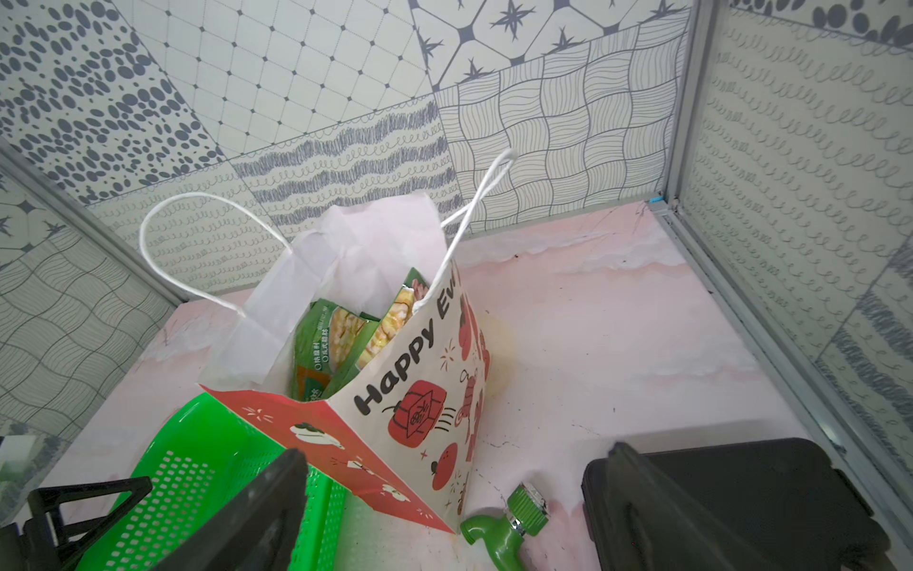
(1) Is the black case at <740, 474> right of the gripper or left of it?
Solution: right
(2) Is the bag at <410, 377> right of the gripper or left of it?
Solution: left
(3) Is the green tap at <505, 524> right of the gripper or left of it?
Solution: right
(4) Distance the end effector must still advance to draw even with the black case at <740, 474>? In cm, please. Roughly is fine. Digits only.
Solution: 10
(5) How far forward until the jaws are level with the bag at <410, 377>? In cm, please. Roughly is fine. Digits only.
Solution: 12
(6) Along the approach direction, how far is the green tap at <505, 524> past the fingertips? In cm, please. Roughly is fine. Digits only.
Solution: 12
